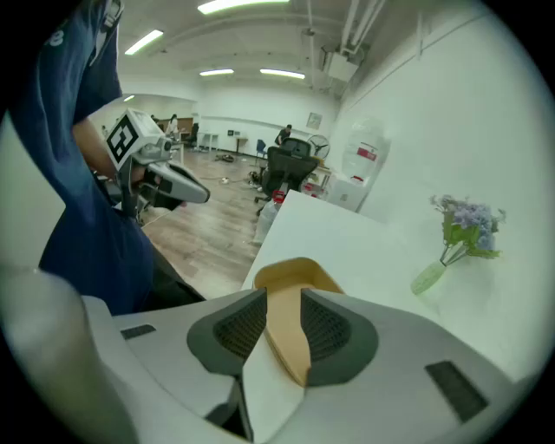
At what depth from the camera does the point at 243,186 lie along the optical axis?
2.604m

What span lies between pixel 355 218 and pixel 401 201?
0.322 m

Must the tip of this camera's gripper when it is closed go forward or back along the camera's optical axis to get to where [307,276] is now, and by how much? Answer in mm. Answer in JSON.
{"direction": "forward", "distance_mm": 122}

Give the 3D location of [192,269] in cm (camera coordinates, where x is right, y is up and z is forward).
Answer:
(-72.6, -37.8, 95.4)

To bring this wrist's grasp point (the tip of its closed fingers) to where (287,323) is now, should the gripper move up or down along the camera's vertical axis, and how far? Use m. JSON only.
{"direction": "down", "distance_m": 0.093}

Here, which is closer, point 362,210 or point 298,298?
point 298,298

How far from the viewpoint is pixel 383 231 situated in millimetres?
572

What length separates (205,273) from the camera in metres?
0.966

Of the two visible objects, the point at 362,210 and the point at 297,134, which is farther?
the point at 297,134

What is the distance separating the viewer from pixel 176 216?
138.9 centimetres

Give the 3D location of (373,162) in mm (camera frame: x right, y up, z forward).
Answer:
(759, 499, 873)

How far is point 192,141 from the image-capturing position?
14.203 feet

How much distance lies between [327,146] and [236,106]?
381.4cm

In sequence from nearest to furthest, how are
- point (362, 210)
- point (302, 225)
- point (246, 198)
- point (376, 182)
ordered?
point (302, 225) → point (376, 182) → point (362, 210) → point (246, 198)

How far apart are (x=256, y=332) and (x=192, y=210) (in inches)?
74.45

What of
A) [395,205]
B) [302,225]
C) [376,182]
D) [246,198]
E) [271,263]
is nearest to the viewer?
[271,263]

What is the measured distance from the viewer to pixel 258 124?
170.26 inches

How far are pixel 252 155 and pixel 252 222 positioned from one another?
4.399 metres

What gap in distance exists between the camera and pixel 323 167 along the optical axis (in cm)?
203.7

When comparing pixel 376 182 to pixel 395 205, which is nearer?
pixel 395 205

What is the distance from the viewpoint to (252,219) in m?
1.740

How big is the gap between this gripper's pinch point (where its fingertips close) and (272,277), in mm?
110

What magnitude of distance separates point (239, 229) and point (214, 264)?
1.818 ft

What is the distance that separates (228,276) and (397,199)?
52.01 inches

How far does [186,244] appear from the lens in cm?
113.1

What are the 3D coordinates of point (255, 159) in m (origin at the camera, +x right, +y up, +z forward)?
(-0.942, 2.507, 4.775)

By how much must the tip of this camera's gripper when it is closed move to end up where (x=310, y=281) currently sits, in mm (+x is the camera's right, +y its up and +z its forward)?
(63, -53, 121)
